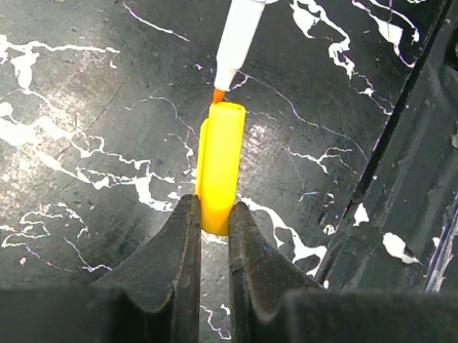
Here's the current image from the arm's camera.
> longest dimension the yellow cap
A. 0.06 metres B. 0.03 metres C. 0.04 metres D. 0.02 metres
C.
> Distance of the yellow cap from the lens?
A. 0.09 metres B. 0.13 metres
B.
